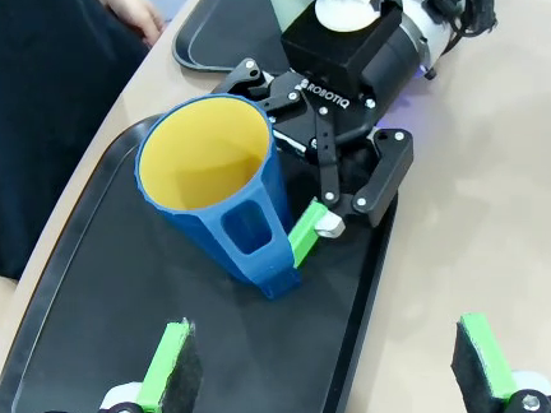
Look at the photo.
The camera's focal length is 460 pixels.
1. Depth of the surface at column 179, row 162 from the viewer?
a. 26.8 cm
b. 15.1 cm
a. 26.8 cm
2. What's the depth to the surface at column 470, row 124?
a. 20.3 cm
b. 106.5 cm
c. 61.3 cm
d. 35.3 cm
d. 35.3 cm
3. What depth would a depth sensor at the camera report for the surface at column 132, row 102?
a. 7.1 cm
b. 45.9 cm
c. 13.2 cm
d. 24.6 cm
b. 45.9 cm
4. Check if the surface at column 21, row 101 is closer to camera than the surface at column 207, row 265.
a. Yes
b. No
b. No
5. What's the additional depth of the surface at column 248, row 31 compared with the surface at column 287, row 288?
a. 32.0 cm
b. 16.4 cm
b. 16.4 cm
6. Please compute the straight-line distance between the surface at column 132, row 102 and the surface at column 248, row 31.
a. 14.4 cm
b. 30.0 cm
a. 14.4 cm
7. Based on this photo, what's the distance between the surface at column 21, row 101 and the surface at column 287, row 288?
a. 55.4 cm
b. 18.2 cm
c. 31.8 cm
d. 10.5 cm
c. 31.8 cm
